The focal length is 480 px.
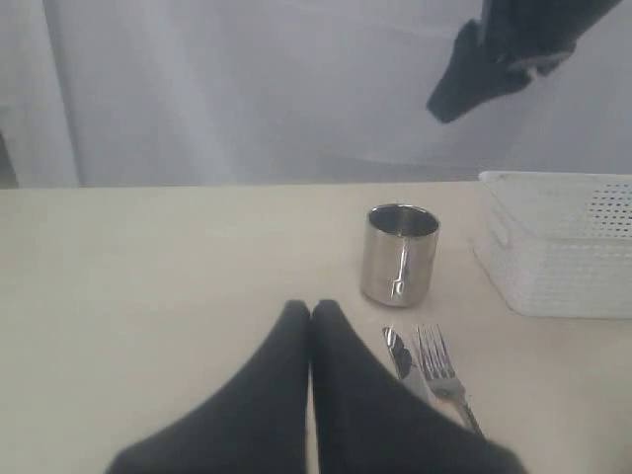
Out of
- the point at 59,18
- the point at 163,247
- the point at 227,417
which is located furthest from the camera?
the point at 59,18

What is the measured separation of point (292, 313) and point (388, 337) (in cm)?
33.0

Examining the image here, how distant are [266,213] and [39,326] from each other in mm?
287

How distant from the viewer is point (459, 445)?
2.31 inches

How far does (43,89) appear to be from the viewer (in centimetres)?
75.8

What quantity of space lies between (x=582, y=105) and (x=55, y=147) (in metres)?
0.90

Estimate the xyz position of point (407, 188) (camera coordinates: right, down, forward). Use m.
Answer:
(0.141, -0.041, 0.736)

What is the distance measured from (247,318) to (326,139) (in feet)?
1.62

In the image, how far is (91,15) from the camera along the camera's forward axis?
29.12 inches

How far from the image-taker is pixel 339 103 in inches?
33.17

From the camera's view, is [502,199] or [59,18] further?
[59,18]

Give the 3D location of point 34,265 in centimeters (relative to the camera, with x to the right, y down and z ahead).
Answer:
(-29.1, 5.2, 51.1)

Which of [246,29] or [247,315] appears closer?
[247,315]

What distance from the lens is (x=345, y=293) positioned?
0.48 meters

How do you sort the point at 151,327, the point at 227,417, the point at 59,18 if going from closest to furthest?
1. the point at 227,417
2. the point at 151,327
3. the point at 59,18

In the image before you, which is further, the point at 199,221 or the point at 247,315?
the point at 199,221

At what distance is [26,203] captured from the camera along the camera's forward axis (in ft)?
2.09

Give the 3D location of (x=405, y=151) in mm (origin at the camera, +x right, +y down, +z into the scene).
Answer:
(167, -116, 890)

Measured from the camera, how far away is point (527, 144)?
0.89 meters

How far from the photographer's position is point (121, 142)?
2.733 ft

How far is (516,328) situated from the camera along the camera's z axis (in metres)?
0.45

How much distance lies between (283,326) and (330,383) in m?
0.02

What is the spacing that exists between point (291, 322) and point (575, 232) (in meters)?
0.56
